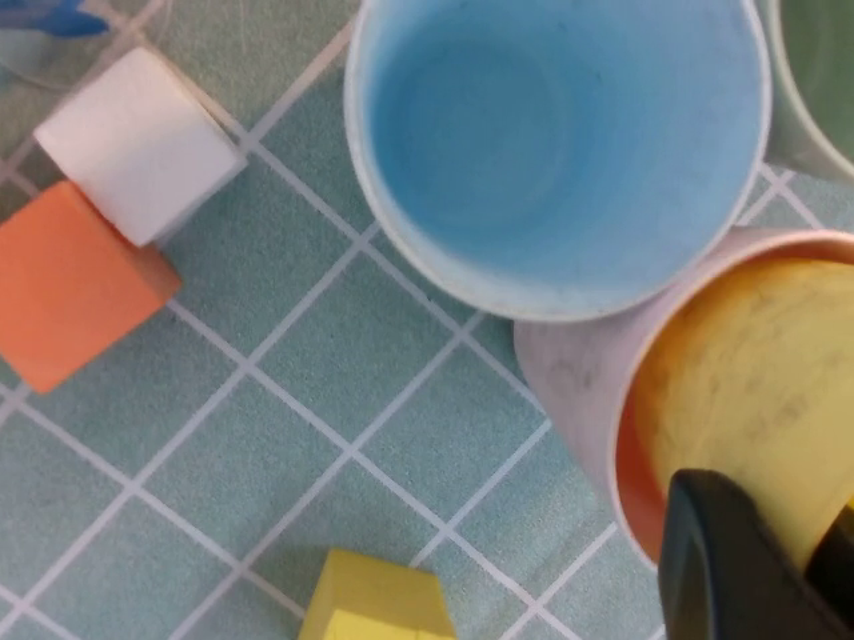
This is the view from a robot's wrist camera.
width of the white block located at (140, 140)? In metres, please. 0.033 metres
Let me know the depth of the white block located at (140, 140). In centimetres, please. 19.0 centimetres
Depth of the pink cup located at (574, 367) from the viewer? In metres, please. 0.168 metres
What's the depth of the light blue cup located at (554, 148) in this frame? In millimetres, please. 222 millimetres
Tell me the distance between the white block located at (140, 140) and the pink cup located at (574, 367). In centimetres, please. 11.2 centimetres
